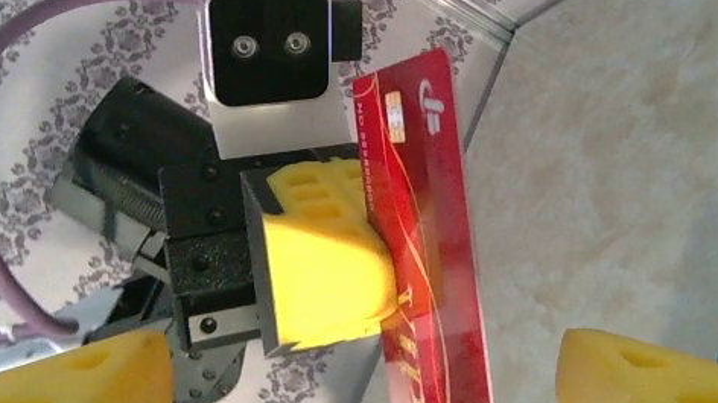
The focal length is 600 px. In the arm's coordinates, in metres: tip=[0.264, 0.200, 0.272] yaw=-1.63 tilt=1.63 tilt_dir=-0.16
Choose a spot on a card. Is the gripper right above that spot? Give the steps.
Card: pixel (429, 265)
Spot straight below the gripper: below the image
Offset right in the image ≈ 0.007 m
Offset up in the image ≈ 0.026 m
Image right, in the arm's axes = (cos(yaw), sin(yaw)) = (cos(-1.63), sin(-1.63)) = (-0.059, -0.998)
Image up, in the arm's axes = (-sin(yaw), cos(yaw)) = (0.998, -0.059)
Move = offset right * image right + offset up * image up = 0.007 * (-0.059, -0.998) + 0.026 * (0.998, -0.059) = (0.026, -0.009) m
Target = tip + move = (0.264, 0.200) + (0.026, -0.009) = (0.290, 0.191) m
Length of the move = sqrt(0.026^2 + (-0.009)^2) = 0.028 m
Lined up (within 0.02 m)? 0.028 >= 0.02, so no
